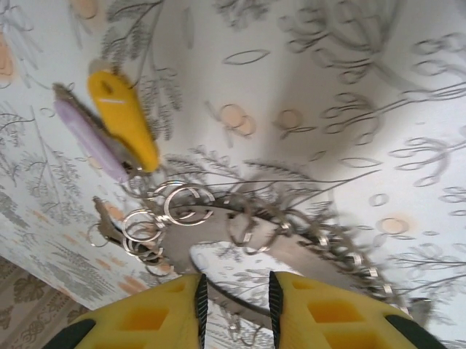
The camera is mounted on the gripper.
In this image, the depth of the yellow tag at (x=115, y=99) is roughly one hundred ten millimetres.
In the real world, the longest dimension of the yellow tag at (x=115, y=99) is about forty-seven millimetres.
